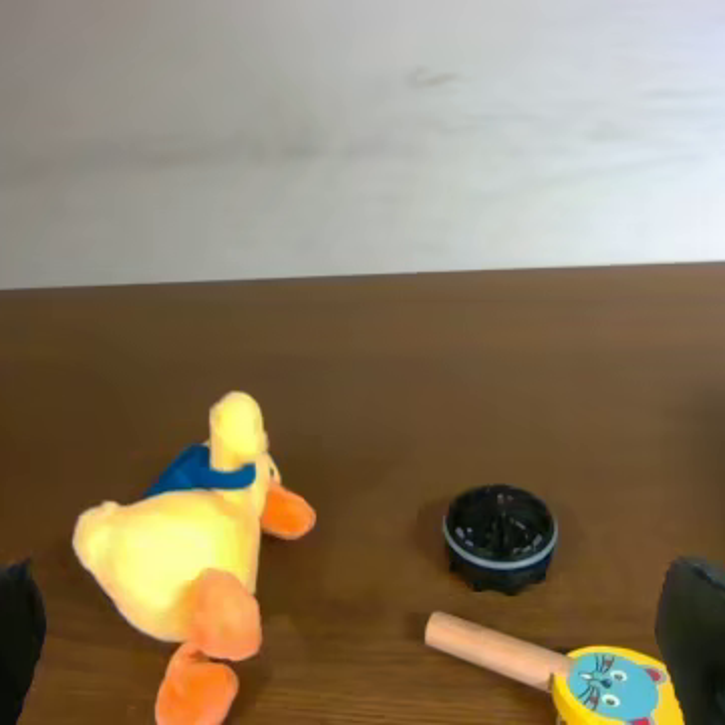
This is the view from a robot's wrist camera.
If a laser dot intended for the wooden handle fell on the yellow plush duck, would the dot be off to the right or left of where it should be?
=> Left
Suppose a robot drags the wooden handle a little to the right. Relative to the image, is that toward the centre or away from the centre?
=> Away from the centre
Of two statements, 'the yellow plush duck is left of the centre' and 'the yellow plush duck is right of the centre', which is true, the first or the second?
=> The first
